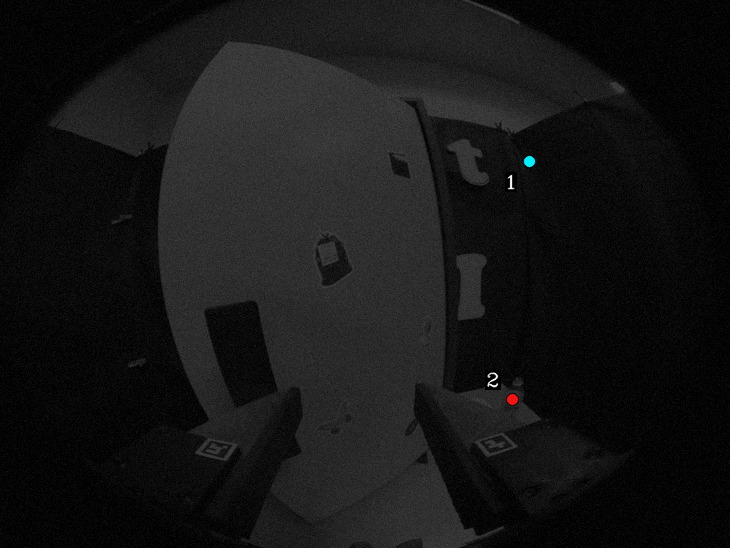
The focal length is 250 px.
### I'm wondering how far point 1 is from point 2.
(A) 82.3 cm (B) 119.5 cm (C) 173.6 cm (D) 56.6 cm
(B) 119.5 cm

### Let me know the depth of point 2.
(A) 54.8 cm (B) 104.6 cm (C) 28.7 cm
(A) 54.8 cm

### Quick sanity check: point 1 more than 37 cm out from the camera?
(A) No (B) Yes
(B) Yes

